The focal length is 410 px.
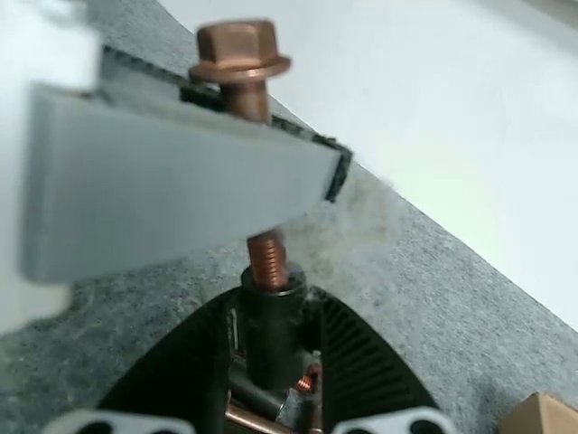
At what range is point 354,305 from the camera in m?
0.302

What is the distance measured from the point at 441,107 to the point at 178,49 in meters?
0.352

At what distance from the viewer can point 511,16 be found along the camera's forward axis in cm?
37.2

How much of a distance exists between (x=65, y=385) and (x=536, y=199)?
1.352 ft

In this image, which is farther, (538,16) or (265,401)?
(538,16)

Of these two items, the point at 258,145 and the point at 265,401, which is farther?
the point at 265,401

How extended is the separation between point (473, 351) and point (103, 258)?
1.072ft

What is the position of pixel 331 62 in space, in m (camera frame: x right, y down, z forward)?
(0.038, -0.182, 0.480)

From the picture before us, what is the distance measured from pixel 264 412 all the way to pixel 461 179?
332 millimetres

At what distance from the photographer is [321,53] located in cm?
48.3

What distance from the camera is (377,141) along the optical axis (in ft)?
1.560

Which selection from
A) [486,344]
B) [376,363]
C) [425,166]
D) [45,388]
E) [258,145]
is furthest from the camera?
[425,166]

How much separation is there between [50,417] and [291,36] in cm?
45.9

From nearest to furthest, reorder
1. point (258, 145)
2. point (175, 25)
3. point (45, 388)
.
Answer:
point (258, 145), point (45, 388), point (175, 25)

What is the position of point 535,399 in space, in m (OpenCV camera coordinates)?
(0.143, 0.110, 0.247)

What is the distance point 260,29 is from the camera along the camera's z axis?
0.084 metres

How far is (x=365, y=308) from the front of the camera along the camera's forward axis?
30.4 cm

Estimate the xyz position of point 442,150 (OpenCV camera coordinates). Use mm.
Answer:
(153, -72, 438)

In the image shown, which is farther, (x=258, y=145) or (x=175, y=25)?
(x=175, y=25)

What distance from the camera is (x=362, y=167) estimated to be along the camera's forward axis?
0.496 meters

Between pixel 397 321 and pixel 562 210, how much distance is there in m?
0.213

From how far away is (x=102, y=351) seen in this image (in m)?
0.200

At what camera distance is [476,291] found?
38.8 cm
